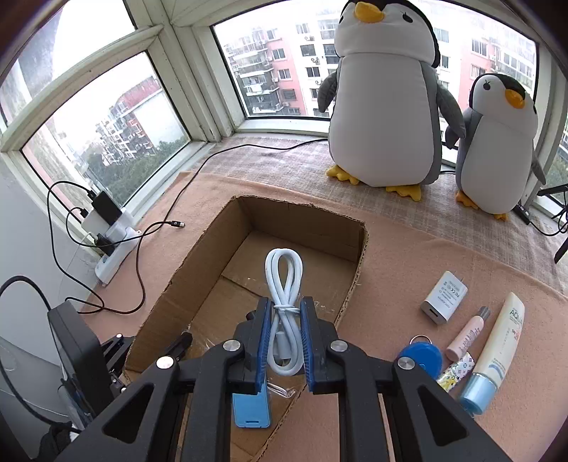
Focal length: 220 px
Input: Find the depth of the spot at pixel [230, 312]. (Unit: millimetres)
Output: About 242mm.
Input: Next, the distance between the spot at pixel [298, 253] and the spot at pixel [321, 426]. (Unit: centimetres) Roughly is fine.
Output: About 20cm.
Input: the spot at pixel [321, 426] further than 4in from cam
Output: Yes.
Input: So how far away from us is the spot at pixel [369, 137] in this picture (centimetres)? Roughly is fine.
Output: About 24cm.
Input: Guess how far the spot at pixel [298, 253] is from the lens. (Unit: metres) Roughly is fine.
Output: About 0.26m.
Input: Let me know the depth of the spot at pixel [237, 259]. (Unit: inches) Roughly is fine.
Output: About 11in.
